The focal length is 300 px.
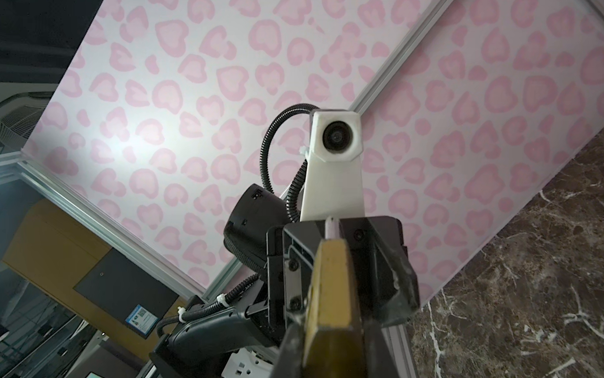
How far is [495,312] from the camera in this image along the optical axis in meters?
0.502

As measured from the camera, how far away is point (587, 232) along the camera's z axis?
0.436m

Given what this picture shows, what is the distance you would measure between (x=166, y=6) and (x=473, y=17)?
63.5 cm

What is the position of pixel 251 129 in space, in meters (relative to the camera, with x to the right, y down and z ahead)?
(-0.110, -0.128, 0.683)

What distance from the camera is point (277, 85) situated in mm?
649

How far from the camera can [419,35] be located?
55.2 cm

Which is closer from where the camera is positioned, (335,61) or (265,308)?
(265,308)

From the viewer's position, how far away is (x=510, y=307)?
18.92 inches

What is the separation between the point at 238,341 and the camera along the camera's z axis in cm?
38.1

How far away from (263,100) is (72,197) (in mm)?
494

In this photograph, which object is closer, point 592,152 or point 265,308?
point 265,308

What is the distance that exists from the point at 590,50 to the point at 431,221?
1.515ft

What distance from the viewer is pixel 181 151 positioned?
71.6 cm

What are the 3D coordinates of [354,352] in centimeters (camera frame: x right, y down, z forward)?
(1.3, 3.6, 7.1)

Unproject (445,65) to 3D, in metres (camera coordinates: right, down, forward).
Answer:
(0.304, -0.244, 0.591)

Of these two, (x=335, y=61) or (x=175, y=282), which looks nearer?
(x=335, y=61)

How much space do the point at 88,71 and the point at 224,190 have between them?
14.87 inches

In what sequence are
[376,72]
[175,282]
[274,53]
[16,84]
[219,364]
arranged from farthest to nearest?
[16,84], [175,282], [274,53], [376,72], [219,364]

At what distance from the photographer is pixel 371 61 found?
1.989 feet

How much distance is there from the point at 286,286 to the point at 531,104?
0.675 m

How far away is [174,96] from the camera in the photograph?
68.4 cm

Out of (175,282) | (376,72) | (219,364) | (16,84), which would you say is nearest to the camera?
(219,364)

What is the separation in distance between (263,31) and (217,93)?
6.31 inches
